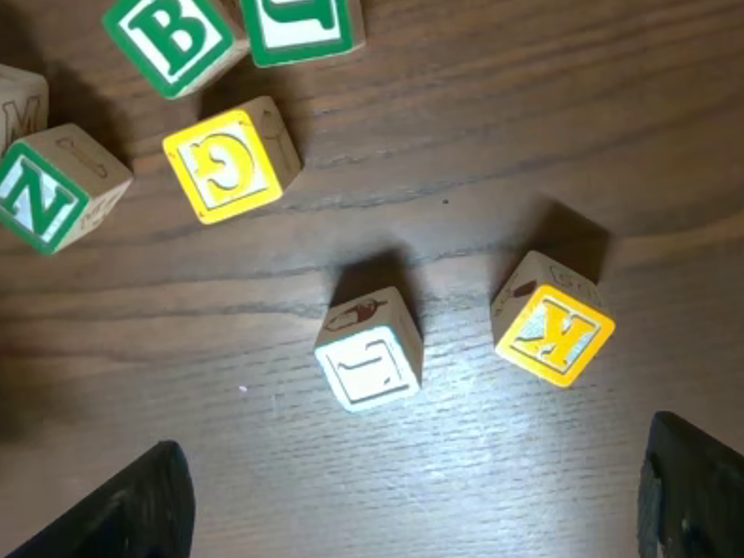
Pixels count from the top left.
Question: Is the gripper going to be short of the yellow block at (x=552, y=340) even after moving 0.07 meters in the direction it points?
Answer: Yes

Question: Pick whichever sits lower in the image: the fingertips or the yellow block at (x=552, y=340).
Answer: The fingertips

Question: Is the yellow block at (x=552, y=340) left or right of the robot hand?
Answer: right

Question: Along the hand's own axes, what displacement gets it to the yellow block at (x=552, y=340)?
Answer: Right: 0.051 meters / down: 0.040 meters / forward: 0.103 meters

